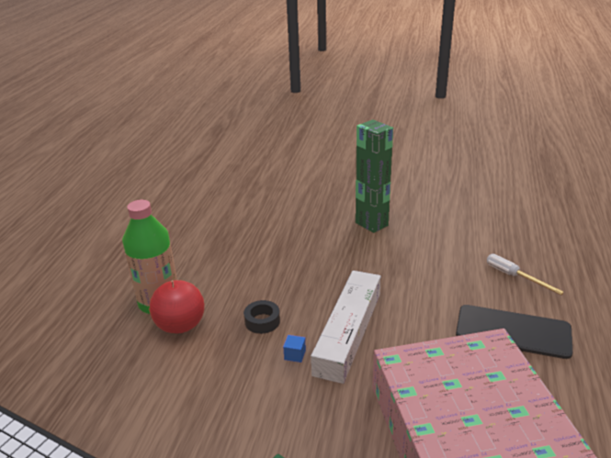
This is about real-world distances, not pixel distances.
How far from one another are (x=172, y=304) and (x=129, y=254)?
0.10m

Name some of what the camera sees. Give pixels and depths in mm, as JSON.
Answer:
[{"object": "box", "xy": [345, 328], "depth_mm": 784}, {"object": "screwdriver", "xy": [515, 271], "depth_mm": 915}, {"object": "phone", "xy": [520, 329], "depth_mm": 814}]

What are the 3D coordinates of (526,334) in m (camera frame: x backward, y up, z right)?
(-0.804, -0.140, 0.291)

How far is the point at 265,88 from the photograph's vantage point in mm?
1674

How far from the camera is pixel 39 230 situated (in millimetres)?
1084

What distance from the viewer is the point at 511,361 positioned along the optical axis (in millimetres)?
686

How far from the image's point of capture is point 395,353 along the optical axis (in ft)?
2.30

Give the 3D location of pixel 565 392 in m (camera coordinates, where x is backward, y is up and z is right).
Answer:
(-0.729, -0.196, 0.311)

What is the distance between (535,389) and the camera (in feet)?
2.13

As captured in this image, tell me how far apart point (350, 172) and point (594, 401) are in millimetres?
658

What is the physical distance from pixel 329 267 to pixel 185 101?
2.765ft

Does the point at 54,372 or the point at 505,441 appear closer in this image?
the point at 505,441

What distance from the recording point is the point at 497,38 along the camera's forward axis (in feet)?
6.56

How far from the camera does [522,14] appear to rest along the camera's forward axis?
224.4 cm

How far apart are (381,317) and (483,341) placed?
0.573ft

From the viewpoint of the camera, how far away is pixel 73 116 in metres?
1.55
